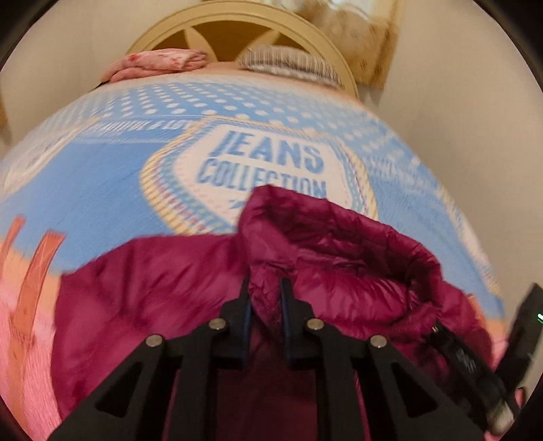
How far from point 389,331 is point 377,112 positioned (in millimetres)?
1725

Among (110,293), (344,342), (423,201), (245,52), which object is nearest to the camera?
(344,342)

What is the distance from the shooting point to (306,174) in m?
0.278

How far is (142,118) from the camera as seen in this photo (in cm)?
33.9

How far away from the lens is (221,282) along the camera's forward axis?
0.131m

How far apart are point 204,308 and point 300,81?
3.635ft

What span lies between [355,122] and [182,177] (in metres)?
0.536

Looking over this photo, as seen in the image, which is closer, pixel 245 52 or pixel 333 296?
pixel 333 296

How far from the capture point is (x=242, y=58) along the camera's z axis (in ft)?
2.908

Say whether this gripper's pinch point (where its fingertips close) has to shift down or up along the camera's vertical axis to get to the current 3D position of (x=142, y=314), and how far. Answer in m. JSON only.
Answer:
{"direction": "down", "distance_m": 0.019}

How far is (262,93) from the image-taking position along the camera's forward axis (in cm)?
54.2

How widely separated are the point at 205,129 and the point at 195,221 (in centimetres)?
21.5

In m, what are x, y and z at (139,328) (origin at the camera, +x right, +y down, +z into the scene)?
(-0.072, 0.059, 0.092)

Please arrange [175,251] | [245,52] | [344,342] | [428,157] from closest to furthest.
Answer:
[344,342] → [175,251] → [245,52] → [428,157]

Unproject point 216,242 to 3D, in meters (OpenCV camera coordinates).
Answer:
(-0.037, 0.012, 0.154)

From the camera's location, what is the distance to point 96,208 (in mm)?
179

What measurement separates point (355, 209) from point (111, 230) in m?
0.288

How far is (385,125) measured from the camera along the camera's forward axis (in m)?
0.604

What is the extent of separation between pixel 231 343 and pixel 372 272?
5.96 inches

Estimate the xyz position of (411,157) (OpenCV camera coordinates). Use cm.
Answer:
(41.5, -19.6, 44.7)

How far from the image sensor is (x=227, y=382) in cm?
8.8

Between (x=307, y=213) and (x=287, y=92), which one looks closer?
(x=307, y=213)

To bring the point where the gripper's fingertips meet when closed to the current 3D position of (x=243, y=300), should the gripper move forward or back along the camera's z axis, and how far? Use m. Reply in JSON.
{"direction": "back", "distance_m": 0.041}

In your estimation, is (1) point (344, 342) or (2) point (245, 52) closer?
(1) point (344, 342)

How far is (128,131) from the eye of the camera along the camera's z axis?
29.8cm

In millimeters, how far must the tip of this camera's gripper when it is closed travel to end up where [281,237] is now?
34

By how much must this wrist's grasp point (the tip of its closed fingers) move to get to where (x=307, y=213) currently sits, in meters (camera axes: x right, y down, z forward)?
(0.035, -0.045, 0.031)
